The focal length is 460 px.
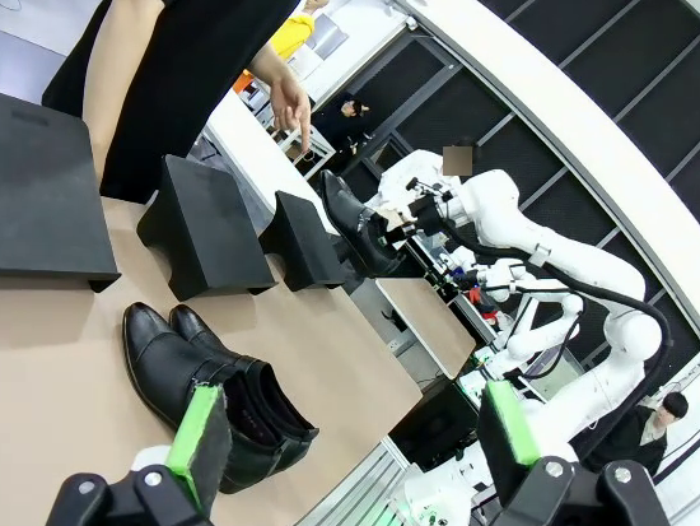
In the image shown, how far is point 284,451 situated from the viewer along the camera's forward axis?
51.8 cm

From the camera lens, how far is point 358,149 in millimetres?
4991

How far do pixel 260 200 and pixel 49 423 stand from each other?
108.7 centimetres

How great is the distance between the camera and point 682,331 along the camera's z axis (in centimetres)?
355.4

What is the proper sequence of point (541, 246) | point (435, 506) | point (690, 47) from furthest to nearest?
point (690, 47)
point (435, 506)
point (541, 246)

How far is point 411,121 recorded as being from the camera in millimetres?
4813

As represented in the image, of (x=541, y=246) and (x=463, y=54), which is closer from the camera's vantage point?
(x=541, y=246)

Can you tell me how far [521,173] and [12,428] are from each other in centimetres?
463.5

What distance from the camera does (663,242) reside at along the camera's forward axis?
3498 mm

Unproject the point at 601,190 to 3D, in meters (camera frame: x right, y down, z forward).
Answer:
(2.341, -0.681, 3.835)

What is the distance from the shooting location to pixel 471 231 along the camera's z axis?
3.338 ft

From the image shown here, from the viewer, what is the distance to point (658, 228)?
11.564ft

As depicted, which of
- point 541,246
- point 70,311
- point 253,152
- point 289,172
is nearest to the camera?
point 70,311

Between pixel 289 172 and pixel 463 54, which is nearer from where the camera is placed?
pixel 289 172

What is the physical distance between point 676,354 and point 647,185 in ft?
5.371

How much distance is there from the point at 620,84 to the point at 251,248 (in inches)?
168.50

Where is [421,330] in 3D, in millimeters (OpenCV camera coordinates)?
(346, 325, 2192)

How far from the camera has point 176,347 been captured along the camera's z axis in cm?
52.5

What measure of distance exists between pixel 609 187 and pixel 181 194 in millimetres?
4066

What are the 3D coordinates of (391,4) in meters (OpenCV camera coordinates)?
(0.447, -2.848, 4.534)

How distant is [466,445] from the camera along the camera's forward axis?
79.99 inches

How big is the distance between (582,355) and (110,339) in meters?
4.303

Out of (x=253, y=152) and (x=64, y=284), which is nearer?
(x=64, y=284)
